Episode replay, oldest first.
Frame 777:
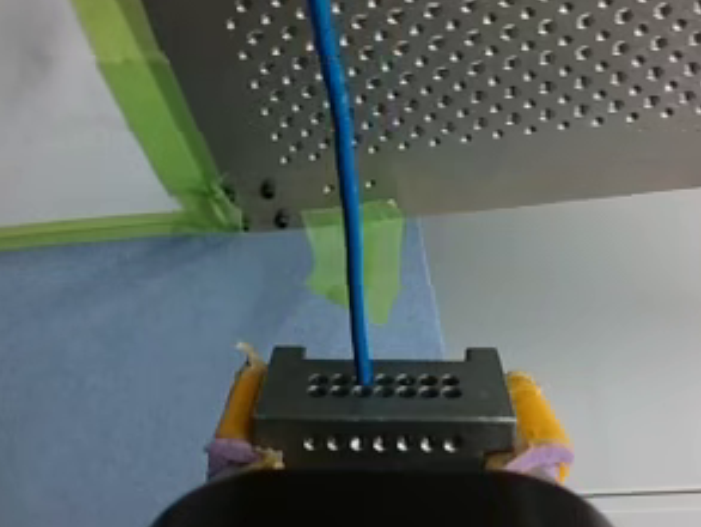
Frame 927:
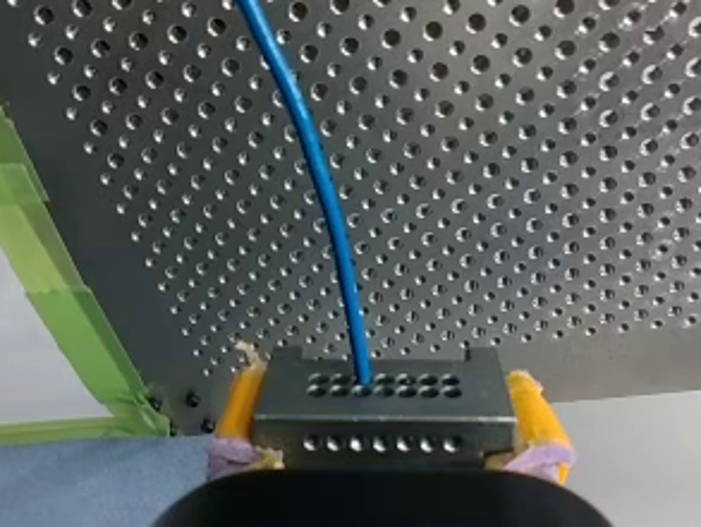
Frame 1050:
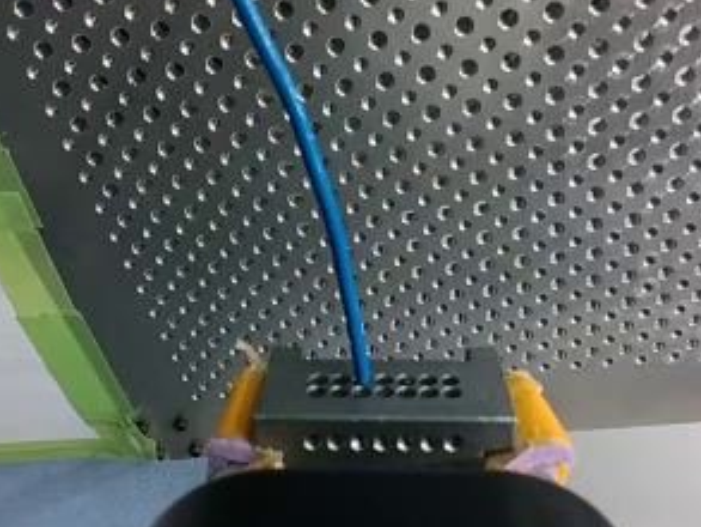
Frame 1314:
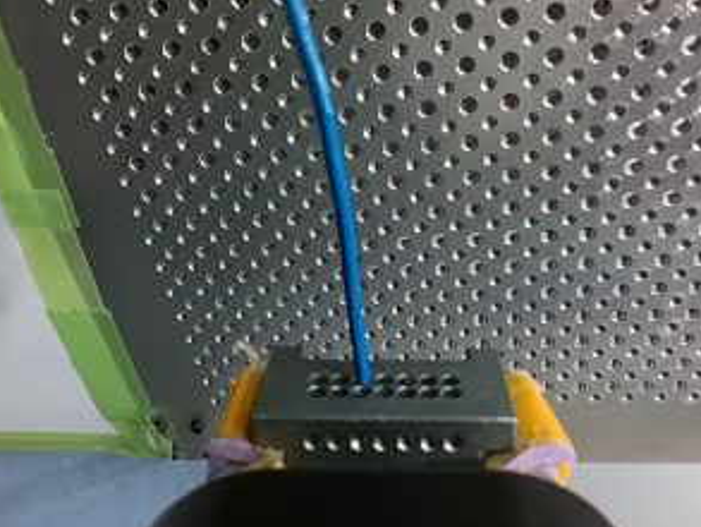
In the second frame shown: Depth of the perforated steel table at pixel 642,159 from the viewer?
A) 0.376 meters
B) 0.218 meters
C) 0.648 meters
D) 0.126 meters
A
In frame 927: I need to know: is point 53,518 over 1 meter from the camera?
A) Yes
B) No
B
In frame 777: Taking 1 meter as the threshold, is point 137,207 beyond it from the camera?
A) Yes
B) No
B
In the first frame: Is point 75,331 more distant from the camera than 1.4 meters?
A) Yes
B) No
B
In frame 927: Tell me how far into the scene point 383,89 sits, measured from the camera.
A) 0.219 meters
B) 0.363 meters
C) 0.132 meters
B
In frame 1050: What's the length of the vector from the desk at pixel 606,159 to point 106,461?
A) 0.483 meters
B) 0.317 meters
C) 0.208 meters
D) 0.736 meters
A
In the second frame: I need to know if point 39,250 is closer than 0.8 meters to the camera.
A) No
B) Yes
B
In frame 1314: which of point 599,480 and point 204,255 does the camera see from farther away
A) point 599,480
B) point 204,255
A
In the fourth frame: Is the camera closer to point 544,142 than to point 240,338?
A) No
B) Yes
B
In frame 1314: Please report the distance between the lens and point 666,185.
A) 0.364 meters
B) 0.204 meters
A
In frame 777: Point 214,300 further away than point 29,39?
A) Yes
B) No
A
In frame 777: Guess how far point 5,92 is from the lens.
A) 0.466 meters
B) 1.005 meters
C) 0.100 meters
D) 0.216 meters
A
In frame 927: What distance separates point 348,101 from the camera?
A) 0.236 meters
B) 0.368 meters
B
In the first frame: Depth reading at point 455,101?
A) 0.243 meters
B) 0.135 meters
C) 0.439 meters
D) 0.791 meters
C
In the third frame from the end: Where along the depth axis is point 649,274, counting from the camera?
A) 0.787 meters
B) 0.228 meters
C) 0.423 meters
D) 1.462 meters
C
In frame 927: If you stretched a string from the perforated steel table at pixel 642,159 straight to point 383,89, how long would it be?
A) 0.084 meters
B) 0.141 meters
B
